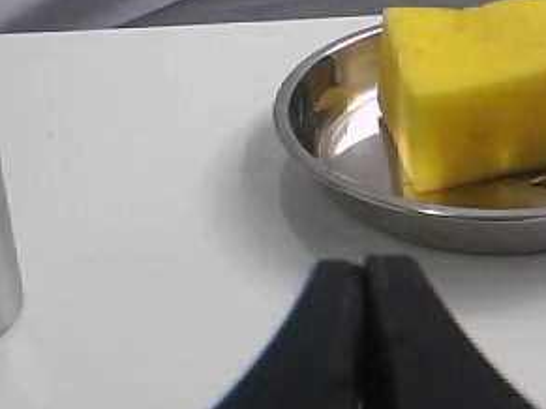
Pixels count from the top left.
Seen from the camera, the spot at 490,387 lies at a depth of 0.084 meters.
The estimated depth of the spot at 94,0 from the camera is 1.096 meters.
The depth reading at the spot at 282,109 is 0.487 meters.
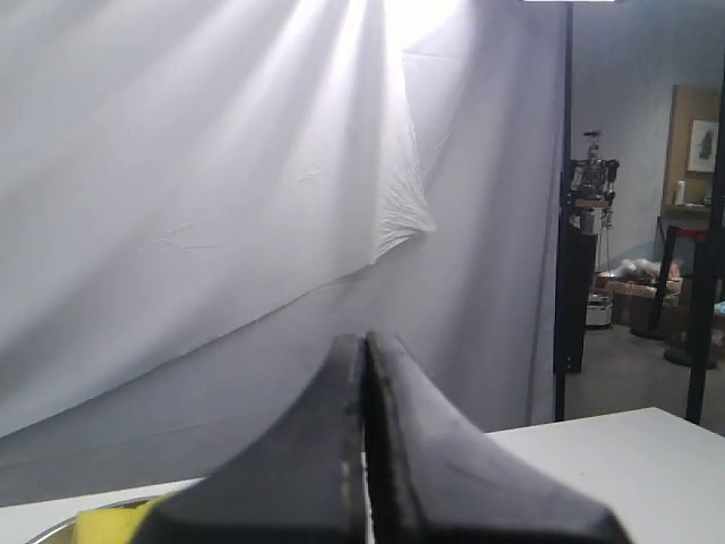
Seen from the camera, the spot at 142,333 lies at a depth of 1.014 meters.
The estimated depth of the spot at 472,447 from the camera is 0.072 meters.
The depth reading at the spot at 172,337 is 1.038 meters.
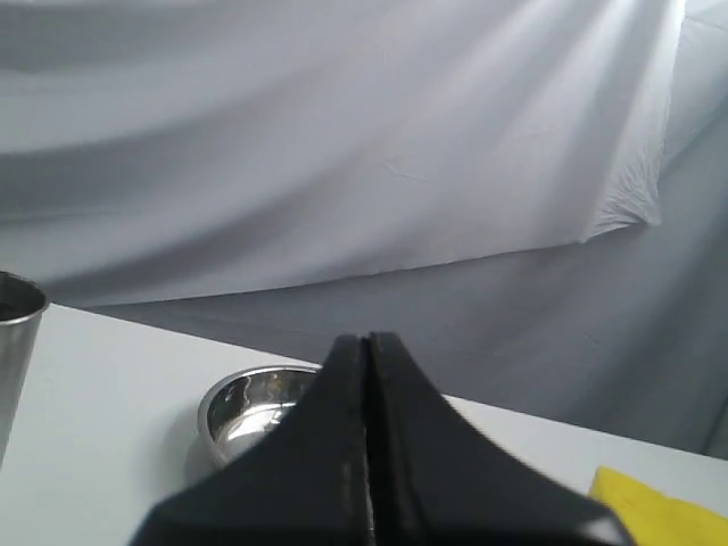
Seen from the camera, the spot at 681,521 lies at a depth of 0.472 meters.
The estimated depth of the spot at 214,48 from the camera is 0.970 meters.
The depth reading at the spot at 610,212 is 1.118 meters.
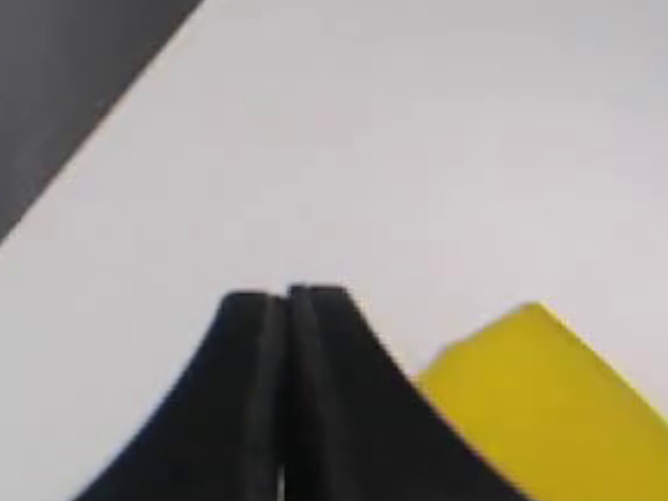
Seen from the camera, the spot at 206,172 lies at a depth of 0.442 meters.
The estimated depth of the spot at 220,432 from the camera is 0.087 meters.
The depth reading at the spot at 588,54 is 0.396 meters.
